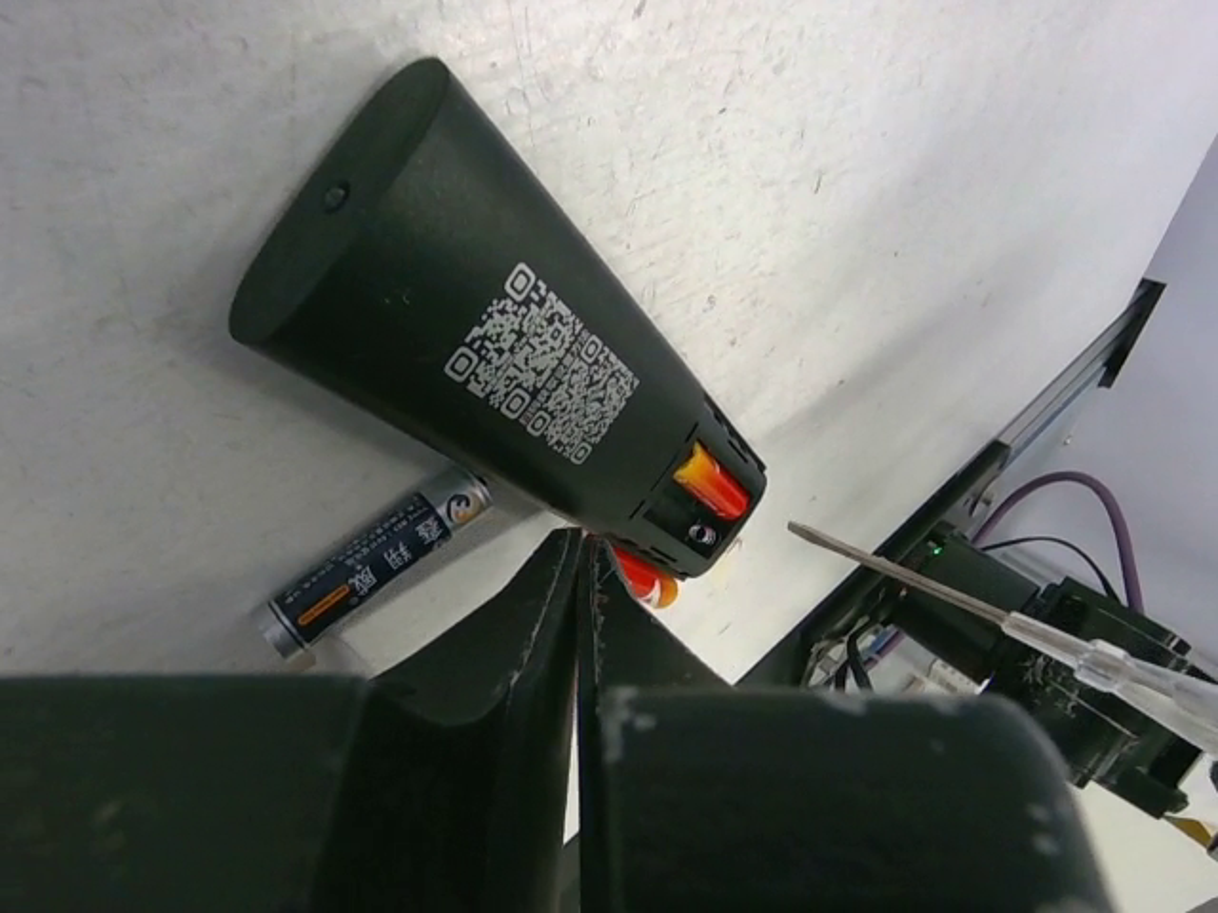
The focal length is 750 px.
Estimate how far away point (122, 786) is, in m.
0.031
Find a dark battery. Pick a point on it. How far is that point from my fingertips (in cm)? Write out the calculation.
Where the fingertips would meet: pixel (579, 551), depth ≈ 14.9 cm
Dark battery: pixel (453, 499), depth ≈ 12.8 cm
Ahead = object depth - fingertip depth = 12.8 - 14.9 = -2.1 cm
Right of the fingertips ≈ -2.1 cm
Down from the fingertips ≈ -1.1 cm
Straight-line distance = sqrt(ahead^2 + right^2 + down^2) = sqrt((-2.1)^2 + (-2.1)^2 + (-1.1)^2) = 3.2 cm
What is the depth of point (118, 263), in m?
0.081
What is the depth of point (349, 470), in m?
0.118
